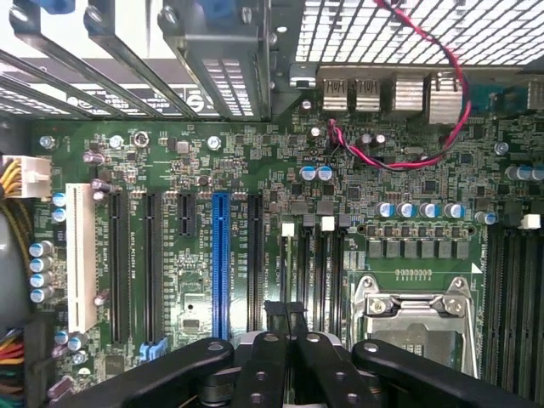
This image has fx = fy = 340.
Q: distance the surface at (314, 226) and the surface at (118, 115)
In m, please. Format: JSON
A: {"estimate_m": 0.131}
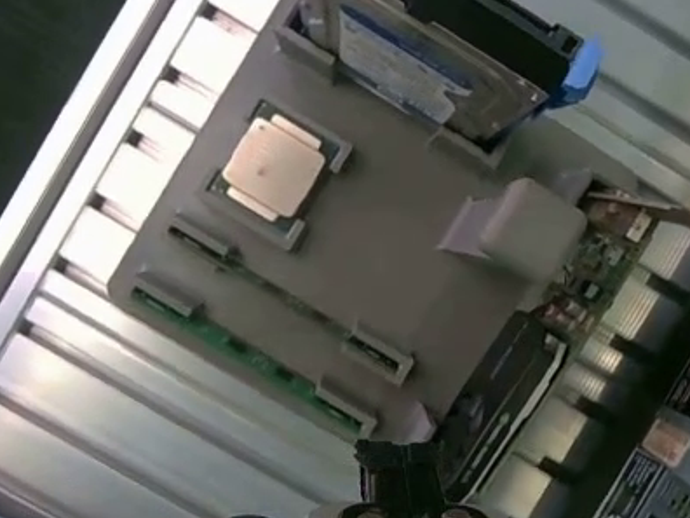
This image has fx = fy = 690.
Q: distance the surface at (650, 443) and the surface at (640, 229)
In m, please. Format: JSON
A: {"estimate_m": 0.129}
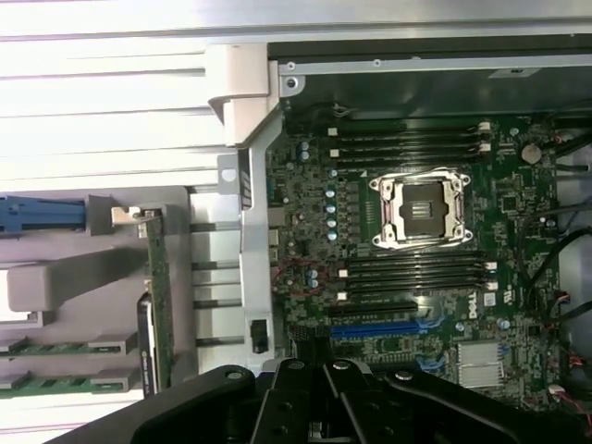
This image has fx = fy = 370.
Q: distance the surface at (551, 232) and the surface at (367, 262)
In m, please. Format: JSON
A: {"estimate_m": 0.191}
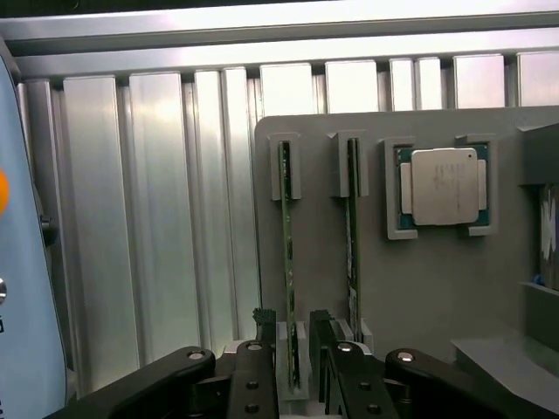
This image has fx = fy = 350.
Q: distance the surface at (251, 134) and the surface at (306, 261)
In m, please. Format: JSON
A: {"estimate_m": 0.084}
